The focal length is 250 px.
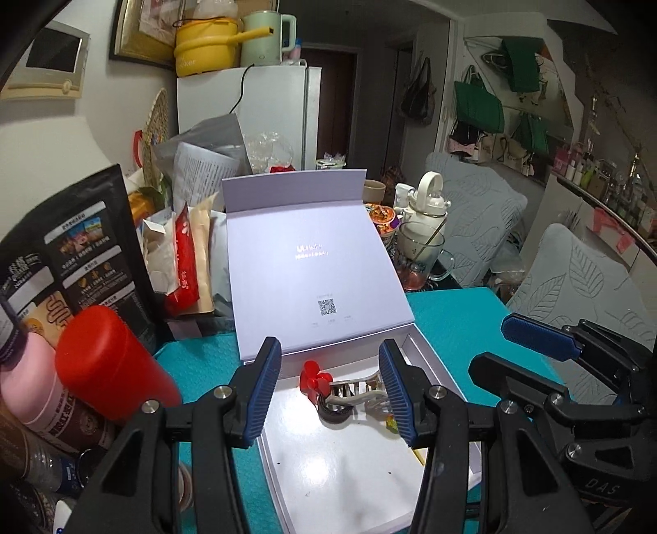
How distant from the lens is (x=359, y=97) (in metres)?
2.87

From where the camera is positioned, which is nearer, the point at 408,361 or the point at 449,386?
the point at 449,386

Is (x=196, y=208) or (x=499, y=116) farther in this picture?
(x=499, y=116)

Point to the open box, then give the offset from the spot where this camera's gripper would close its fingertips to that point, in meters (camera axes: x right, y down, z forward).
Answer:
(435,360), offset (0.133, 0.067, 0.149)

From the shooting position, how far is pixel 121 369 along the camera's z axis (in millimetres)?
159

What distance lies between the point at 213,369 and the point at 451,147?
1909 mm

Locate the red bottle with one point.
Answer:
[110, 366]

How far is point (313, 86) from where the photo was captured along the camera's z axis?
689 millimetres

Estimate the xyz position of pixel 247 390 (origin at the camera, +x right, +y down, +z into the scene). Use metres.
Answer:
(-0.028, 0.040, 0.081)

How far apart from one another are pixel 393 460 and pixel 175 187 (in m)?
0.56

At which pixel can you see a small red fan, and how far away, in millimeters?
[313,380], 270 millimeters

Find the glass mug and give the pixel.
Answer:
[418, 250]

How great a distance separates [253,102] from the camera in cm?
67.3

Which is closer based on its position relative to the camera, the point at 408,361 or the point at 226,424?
the point at 226,424

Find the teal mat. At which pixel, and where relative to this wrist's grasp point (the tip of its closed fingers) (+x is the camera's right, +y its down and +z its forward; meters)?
[451, 320], offset (0.211, 0.037, 0.256)

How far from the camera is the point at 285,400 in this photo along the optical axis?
0.28 meters

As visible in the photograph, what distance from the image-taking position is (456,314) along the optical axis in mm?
397

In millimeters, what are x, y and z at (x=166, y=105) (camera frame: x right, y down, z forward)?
(-386, -416, 409)

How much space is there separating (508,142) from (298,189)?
2.31m

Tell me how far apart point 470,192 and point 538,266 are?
364mm

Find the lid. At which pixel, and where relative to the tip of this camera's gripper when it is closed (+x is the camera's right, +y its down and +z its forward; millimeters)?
[308,263], offset (-24, -54, 199)

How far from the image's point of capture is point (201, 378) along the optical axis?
0.28m

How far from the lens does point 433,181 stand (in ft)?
1.56
